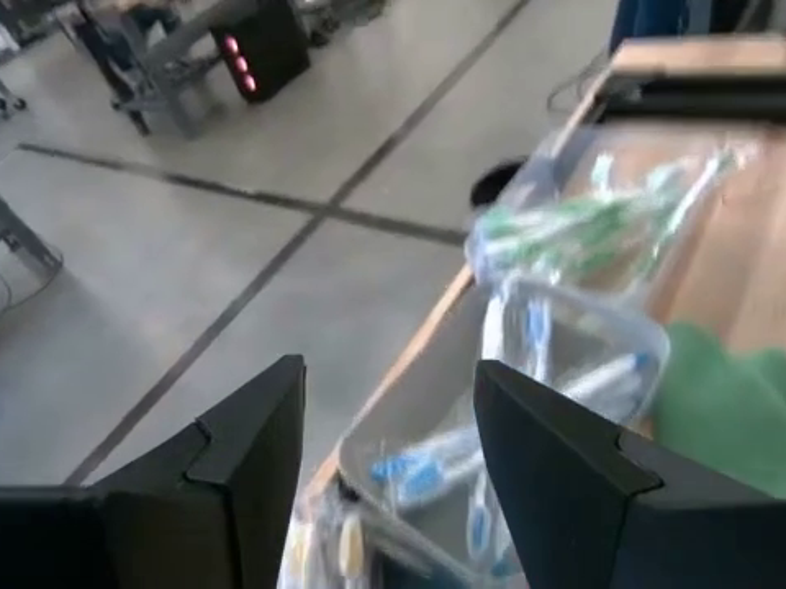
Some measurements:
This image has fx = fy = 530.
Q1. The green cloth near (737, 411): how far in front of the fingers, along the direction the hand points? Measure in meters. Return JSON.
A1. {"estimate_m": 0.196}

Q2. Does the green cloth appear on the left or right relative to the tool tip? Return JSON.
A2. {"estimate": "right"}

